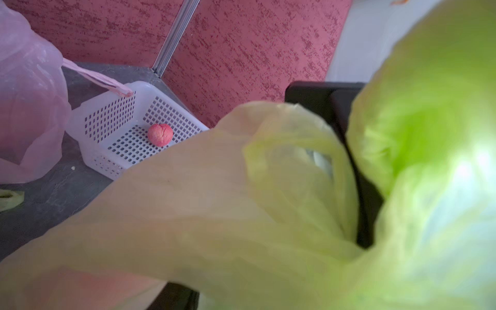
Which way should the peach be pushed to move it toward the nearest side edge of the photo, left or right?
Answer: Left
Suppose the left side of the image were blacked out. Would the part of the white basket at 112,112 be hidden?
Answer: Yes
Which way should the camera turn, right or left, for the peach to still be visible after whatever is at the centre of the current view has left the frame?
Answer: Left
